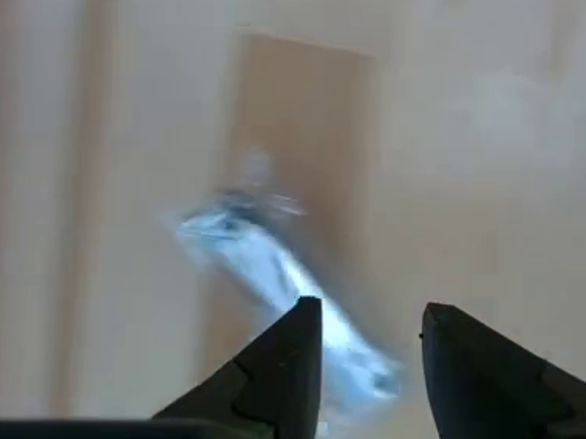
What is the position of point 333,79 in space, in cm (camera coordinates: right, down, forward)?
(1.1, -3.9, 13.9)

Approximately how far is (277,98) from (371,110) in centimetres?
2.6

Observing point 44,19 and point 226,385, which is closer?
point 226,385

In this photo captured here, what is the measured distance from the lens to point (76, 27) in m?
0.139

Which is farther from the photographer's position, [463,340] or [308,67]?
[308,67]

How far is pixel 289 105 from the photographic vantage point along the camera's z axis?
141 mm

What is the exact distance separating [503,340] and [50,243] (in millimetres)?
128

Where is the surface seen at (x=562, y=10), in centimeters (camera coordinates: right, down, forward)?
(7.3, -5.7, 13.3)

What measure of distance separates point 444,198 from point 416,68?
0.037 m

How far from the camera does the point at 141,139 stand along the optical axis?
0.145 m

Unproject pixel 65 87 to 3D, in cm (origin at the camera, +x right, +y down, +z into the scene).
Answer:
(-6.2, -3.6, 14.2)

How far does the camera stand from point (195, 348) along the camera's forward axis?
0.513 feet

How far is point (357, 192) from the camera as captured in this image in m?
0.145

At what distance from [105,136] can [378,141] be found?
76mm

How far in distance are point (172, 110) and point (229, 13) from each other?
0.030 m

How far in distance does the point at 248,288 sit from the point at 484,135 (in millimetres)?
82

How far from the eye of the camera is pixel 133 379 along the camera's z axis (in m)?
0.159

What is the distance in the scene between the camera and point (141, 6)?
138mm

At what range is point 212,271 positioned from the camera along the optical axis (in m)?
0.151

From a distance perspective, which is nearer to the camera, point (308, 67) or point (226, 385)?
point (226, 385)

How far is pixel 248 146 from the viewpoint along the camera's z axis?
0.144 meters
